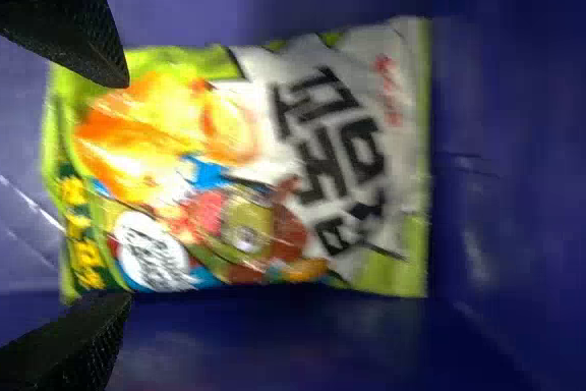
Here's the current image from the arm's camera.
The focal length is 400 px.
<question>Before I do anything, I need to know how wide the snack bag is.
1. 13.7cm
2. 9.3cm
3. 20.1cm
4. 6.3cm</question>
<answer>1</answer>
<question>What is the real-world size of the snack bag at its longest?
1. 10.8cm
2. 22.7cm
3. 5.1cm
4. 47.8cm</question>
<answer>2</answer>
